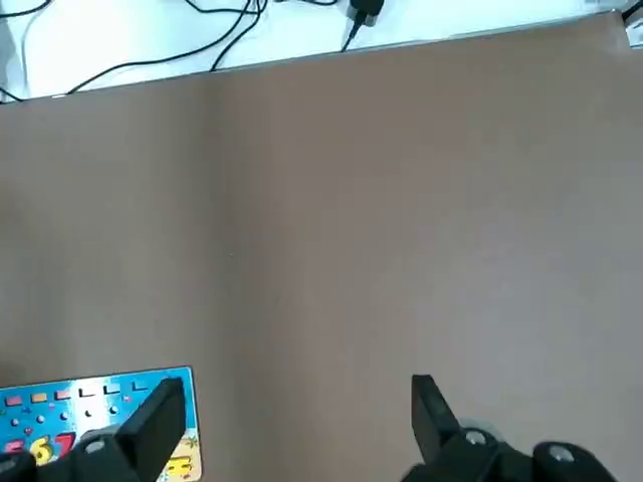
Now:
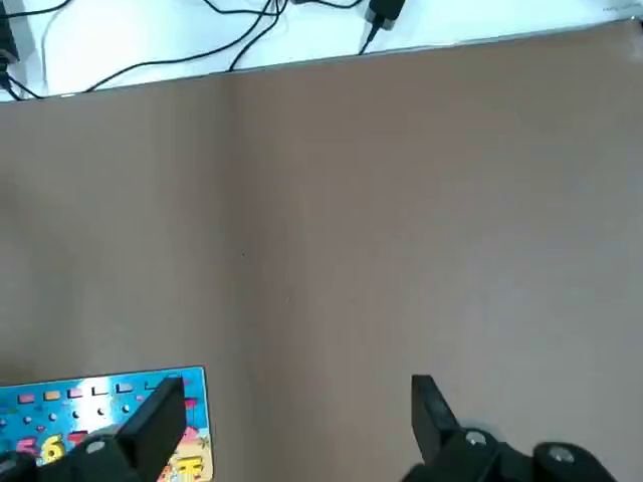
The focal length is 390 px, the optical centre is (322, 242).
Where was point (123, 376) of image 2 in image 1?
[109, 377]
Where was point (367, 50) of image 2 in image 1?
[349, 47]
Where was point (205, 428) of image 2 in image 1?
[193, 428]
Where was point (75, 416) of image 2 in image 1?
[63, 418]
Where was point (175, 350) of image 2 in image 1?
[162, 351]
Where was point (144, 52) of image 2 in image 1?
[127, 53]
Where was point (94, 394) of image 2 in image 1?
[82, 395]
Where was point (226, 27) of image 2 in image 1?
[207, 26]
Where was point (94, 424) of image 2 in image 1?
[82, 425]
